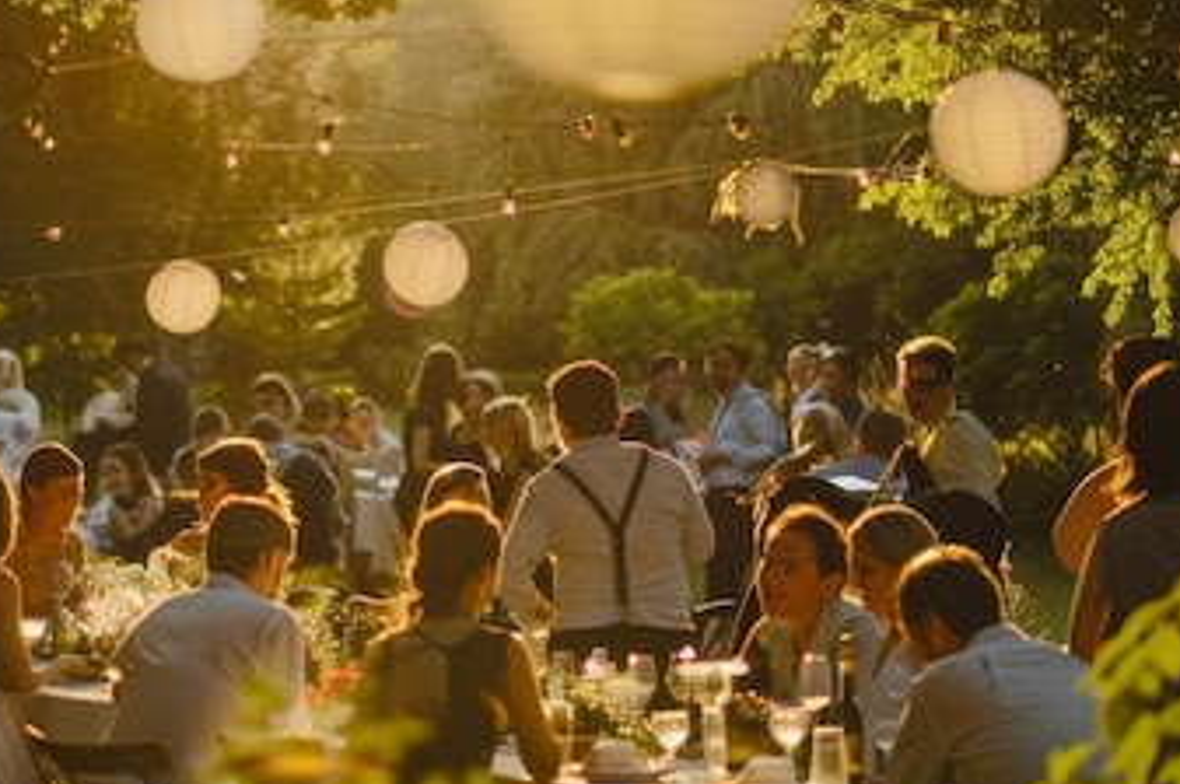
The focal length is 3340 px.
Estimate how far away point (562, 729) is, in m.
8.27
